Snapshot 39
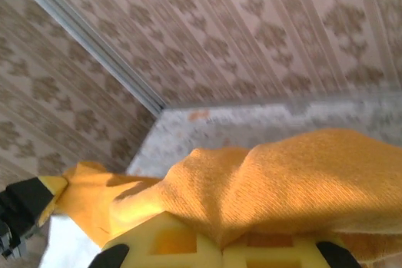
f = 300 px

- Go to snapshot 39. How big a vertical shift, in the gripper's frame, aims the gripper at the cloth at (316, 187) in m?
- 0.024 metres up
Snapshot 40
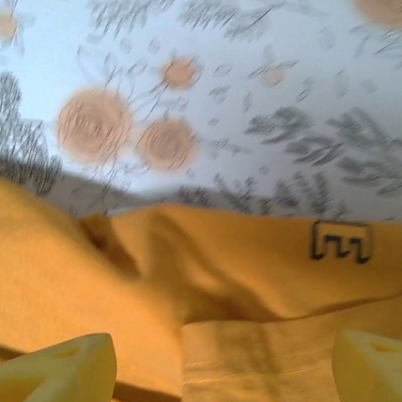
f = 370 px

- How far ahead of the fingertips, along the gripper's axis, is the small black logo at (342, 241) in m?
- 0.069 metres
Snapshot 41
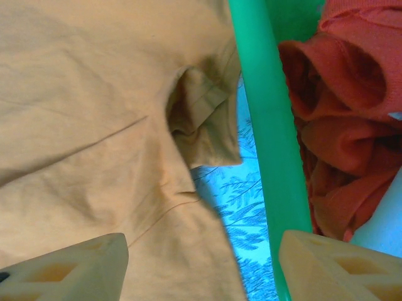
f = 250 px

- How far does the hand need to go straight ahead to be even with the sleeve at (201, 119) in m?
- 0.117 metres
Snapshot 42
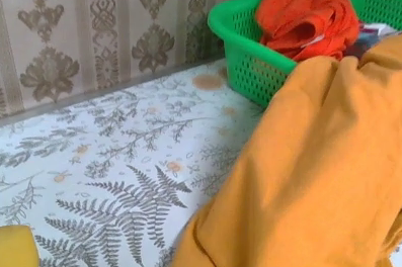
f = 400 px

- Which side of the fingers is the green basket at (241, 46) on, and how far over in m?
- 0.016 metres right
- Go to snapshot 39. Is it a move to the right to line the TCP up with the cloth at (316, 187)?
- yes
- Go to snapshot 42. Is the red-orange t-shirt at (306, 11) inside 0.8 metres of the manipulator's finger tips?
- yes
